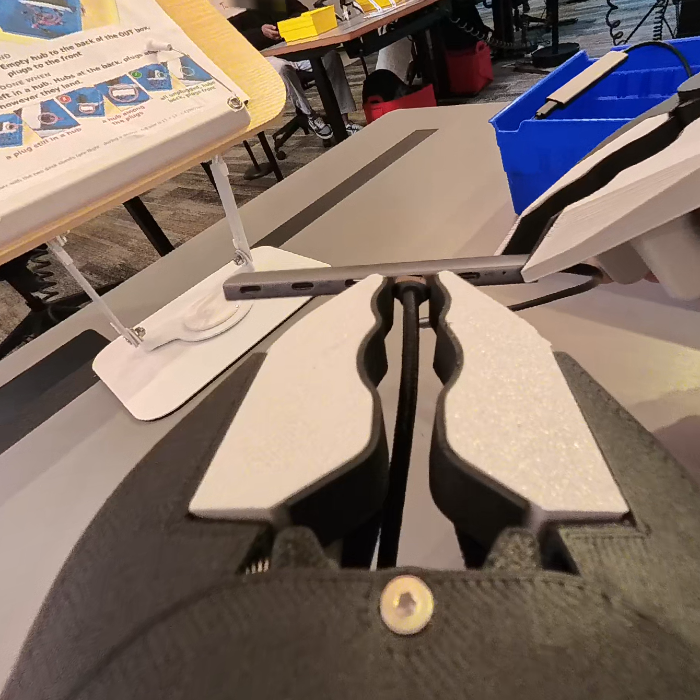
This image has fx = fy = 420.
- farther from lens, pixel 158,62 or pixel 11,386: pixel 11,386
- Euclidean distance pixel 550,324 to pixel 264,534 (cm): 28.9
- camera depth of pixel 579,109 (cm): 44.2
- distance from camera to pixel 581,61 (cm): 41.6
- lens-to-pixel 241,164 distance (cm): 345.7
